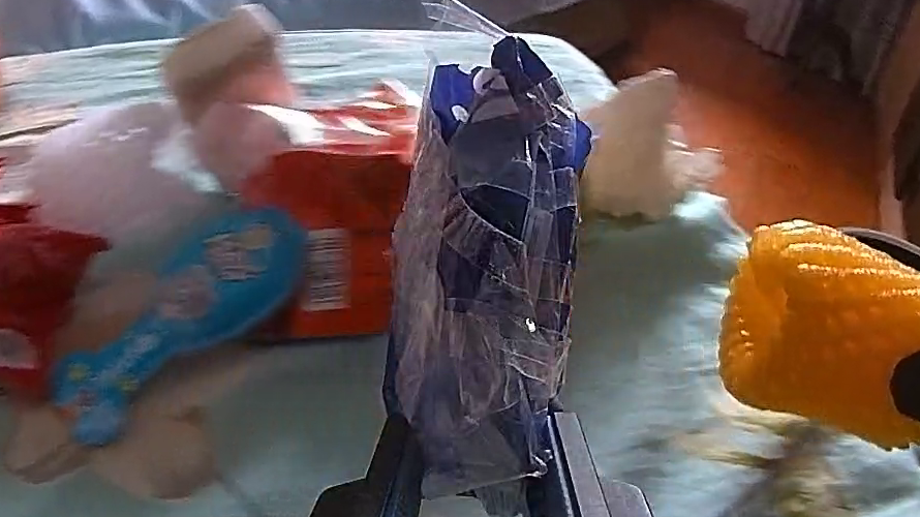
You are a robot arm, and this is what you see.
<question>What width must the gripper clear to close on the blue wrapper?</question>
<answer>About 3.3 cm</answer>
<question>I want to know how far the blue wrapper is from the camera.</question>
<answer>About 11.3 cm</answer>
